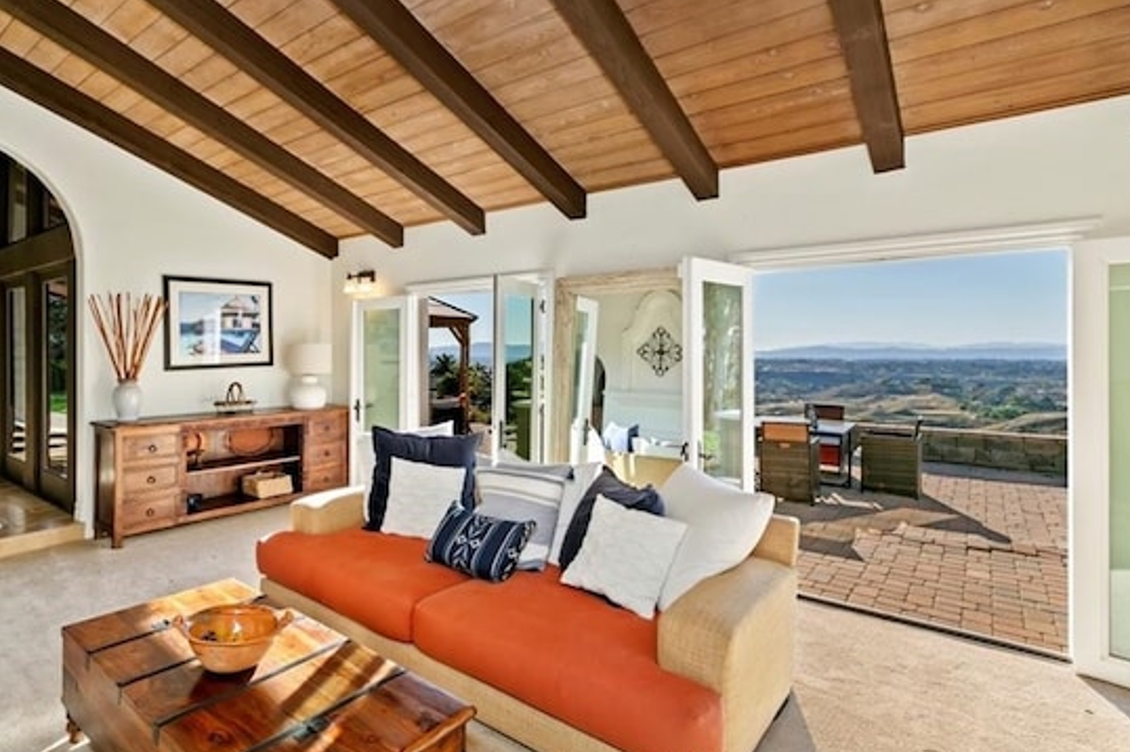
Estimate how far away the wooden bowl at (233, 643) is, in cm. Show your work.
Opposite edges: (182, 635), (293, 615)
Actual size ≈ 34.2 cm
Size in the image = √((293 - 182)² + (635 - 615)²) = 113 px
Focal length ≈ 660 px
Depth = focal length · actual size / size in the image = 660 · 34.2 / 113 = 199.8 cm
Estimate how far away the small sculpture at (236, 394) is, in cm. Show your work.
Opposite edges: (213, 403), (255, 403)
Actual size ≈ 36.7 cm
Size in the image = 255 - 213 = 42 px
Depth = focal length · actual size / size in the image = 660 · 36.7 / 42 = 576.7 cm
